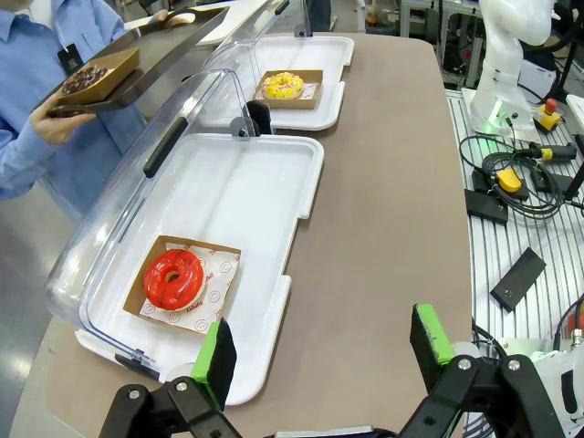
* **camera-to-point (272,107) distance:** 681mm
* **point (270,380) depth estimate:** 374mm
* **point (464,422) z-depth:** 312mm
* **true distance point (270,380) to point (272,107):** 539mm
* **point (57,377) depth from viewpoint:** 386mm
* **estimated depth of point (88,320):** 260mm
